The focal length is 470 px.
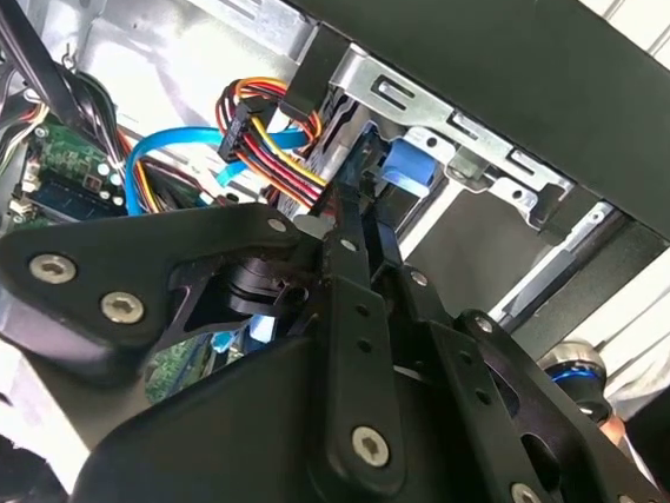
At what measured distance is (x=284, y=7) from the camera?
0.381 feet

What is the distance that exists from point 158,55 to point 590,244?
0.849 ft

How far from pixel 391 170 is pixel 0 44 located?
0.15 meters

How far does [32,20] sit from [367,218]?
19.5 cm

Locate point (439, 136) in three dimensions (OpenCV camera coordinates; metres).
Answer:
(0.033, -0.036, 0.147)

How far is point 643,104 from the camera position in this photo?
0.13 m

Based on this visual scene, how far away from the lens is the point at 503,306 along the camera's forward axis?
175mm

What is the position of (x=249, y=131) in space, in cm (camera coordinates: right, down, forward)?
(-2.8, -3.9, 15.2)

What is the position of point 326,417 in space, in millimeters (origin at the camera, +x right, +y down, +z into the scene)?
(-1, 23, 64)

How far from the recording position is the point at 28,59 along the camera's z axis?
0.16 m

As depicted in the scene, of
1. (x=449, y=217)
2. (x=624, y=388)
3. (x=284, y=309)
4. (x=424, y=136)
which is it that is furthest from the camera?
(x=624, y=388)

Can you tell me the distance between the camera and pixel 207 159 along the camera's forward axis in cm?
30.6

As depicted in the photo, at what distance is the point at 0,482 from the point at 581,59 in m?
0.42

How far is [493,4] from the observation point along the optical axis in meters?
0.11

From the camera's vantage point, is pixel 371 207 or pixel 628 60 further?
pixel 371 207

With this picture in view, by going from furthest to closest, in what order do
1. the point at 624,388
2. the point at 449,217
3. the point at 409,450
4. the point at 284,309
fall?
1. the point at 624,388
2. the point at 449,217
3. the point at 284,309
4. the point at 409,450

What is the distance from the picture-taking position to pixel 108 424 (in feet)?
0.20

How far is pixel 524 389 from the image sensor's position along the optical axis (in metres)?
0.10

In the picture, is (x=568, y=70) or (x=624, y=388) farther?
(x=624, y=388)

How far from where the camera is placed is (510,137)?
0.13 m

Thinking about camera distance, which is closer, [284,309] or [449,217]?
[284,309]

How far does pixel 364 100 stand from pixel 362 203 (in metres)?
0.04

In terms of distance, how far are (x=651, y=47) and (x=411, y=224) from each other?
0.24 meters
